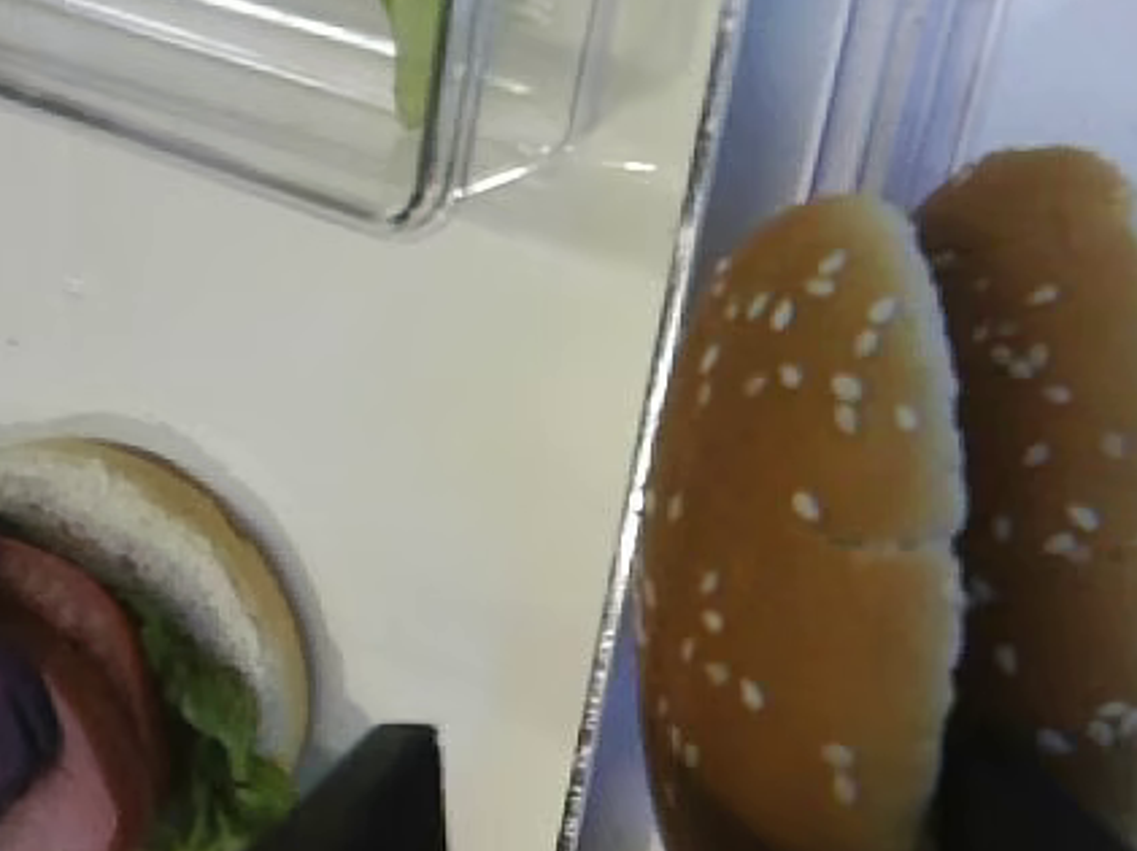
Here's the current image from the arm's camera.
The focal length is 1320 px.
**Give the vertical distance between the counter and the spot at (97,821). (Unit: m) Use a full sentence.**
The spot at (97,821) is 0.043 meters above the counter.

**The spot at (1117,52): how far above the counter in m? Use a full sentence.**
Measured up from the counter, the spot at (1117,52) is at 0.000 meters.

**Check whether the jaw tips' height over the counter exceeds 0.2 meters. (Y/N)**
N

